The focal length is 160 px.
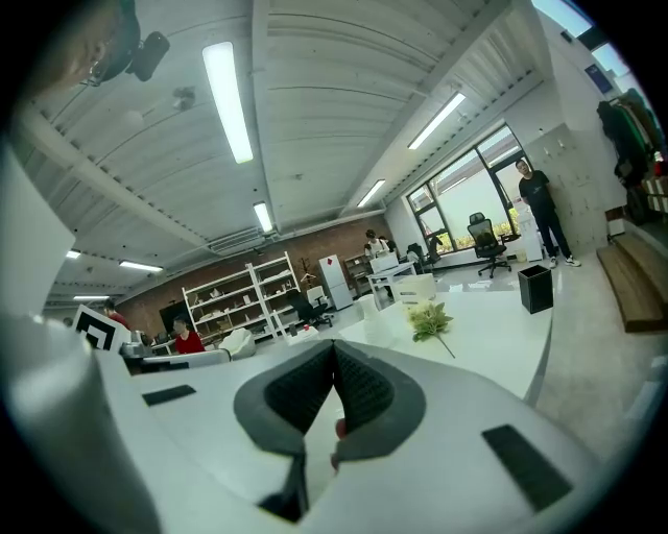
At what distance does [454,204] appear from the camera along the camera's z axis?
323.0 cm

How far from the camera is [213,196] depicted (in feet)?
6.623

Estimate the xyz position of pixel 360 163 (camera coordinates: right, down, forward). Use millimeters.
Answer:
(509, -1950, 2703)

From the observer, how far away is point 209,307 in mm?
3622

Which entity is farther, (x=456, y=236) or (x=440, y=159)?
(x=456, y=236)

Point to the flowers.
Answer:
[429, 319]

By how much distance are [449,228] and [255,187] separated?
179.27 inches

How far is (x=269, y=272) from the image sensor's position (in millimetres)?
4145

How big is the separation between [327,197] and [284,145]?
6.680ft

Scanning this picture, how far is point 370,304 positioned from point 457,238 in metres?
4.312

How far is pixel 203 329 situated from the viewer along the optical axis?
11.501 feet

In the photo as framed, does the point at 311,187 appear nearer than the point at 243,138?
No

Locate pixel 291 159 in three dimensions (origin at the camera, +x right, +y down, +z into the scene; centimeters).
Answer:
(-62.3, -155.4, 202.5)

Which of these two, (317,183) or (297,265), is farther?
(297,265)

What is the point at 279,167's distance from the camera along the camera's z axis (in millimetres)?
2094

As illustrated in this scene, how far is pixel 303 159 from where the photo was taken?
2.117 meters

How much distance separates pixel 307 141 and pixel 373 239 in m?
2.144

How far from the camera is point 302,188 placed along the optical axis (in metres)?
2.906
